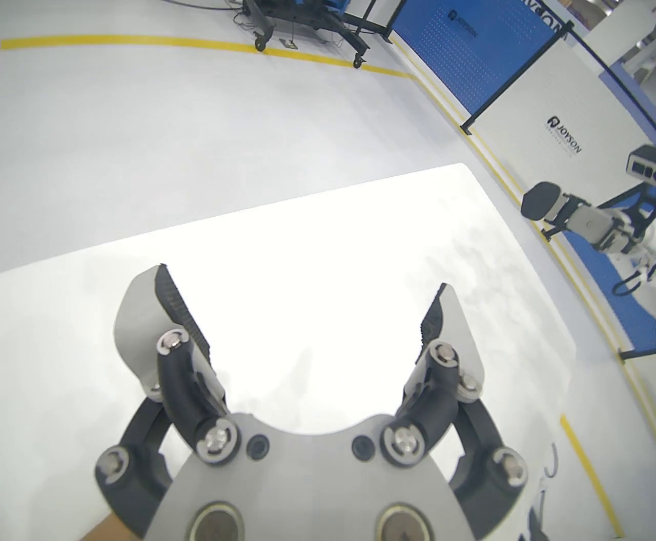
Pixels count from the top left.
Give me the direct distance from pixel (109, 246) to pixel (480, 116). Measure in metres. Number only.
3.45
What is the depth value of pixel (285, 94)? Measure in metres. Number only.
1.49
Camera distance of pixel (480, 116)? Measure in metres. Number only.
2.50
quick q: pixel (109, 246) farther from cam than pixel (548, 489)? (Y/N)
N
How far is pixel (321, 38) to pixel (367, 140)? Measure in metres. Number only.
1.28
i need the depth for pixel (537, 50)
Measure in metres. Number only.
1.91
Which is closer to the camera if you compare pixel (367, 140) and pixel (321, 38)?
pixel (367, 140)
What distance separates pixel (537, 50) from pixel (285, 94)? Measure in metres. Number only.
2.38
